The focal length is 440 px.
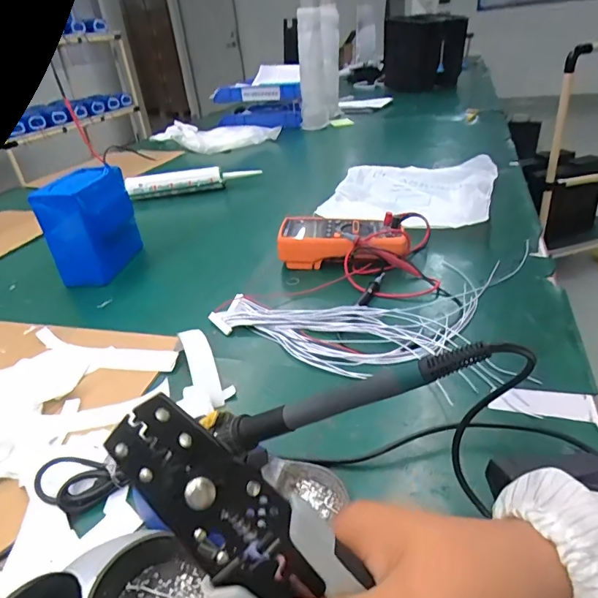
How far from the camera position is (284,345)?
49.4cm

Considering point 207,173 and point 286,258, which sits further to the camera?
point 207,173

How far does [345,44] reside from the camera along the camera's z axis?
2387mm

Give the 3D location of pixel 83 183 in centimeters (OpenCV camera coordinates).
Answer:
(-30.1, -16.2, 61.6)

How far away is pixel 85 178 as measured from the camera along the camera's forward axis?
0.636 metres

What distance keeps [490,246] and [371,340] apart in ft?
0.906

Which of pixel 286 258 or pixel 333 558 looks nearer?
pixel 333 558

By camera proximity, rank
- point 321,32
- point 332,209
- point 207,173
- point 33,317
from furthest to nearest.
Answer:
point 321,32 > point 207,173 > point 332,209 > point 33,317

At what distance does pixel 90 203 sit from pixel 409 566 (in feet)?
1.961

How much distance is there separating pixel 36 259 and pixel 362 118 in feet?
3.619

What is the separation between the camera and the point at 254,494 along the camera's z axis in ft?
0.590

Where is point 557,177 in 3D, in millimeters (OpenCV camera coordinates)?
(913, -430, 1554)

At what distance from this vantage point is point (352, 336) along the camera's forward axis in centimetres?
49.2

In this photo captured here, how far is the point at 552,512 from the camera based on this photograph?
8.25 inches

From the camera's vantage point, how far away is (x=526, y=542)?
200 millimetres

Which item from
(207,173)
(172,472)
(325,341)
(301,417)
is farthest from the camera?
(207,173)

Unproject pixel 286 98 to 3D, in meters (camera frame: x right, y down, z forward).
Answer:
(-0.037, -0.614, 1.345)

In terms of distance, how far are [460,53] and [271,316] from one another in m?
1.499

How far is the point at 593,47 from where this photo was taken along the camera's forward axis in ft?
4.478

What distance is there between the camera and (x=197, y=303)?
0.632 metres

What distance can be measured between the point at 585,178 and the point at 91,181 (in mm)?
1670

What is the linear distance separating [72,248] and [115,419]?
12.53 inches

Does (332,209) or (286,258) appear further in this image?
(332,209)
